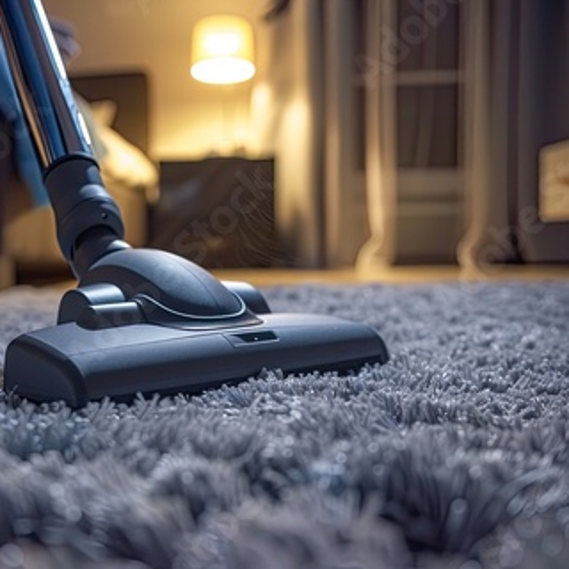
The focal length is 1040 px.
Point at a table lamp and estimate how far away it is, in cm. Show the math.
Position in the image: (223, 56)
Edge pixels: (221, 15), (233, 148)
Size in the image = sqrt((233 - 221)**2 + (148 - 15)**2) = 134 px
Physical size ~ 52.6 cm
Depth = focal length * physical size / size in the image = 1040 * 52.6 / 134 = 408.2 cm
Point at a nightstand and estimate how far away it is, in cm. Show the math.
Position in the image: (217, 212)
Edge pixels: (160, 196), (274, 230)
Size in the image = sqrt((274 - 160)**2 + (230 - 196)**2) = 119 px
Physical size ~ 43.4 cm
Depth = focal length * physical size / size in the image = 1040 * 43.4 / 119 = 379.3 cm
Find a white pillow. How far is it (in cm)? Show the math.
Position in the image: (121, 152)
Edge pixels: (93, 102), (148, 191)
Size in the image = sqrt((148 - 93)**2 + (191 - 102)**2) = 105 px
Physical size ~ 36.2 cm
Depth = focal length * physical size / size in the image = 1040 * 36.2 / 105 = 358.6 cm
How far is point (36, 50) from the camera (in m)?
1.800
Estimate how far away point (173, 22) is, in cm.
458.1
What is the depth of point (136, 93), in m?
4.472
